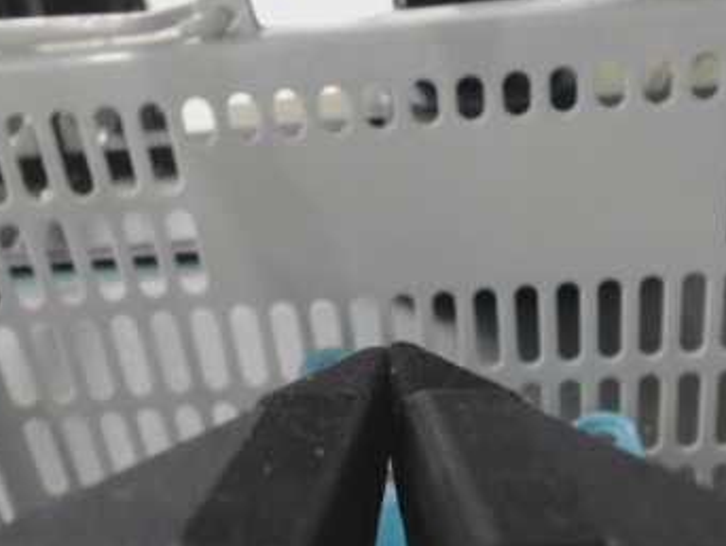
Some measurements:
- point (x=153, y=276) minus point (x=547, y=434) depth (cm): 32.5
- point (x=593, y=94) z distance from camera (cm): 40.4
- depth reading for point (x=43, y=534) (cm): 8.6
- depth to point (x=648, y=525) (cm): 9.2
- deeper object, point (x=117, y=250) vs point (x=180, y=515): point (x=117, y=250)
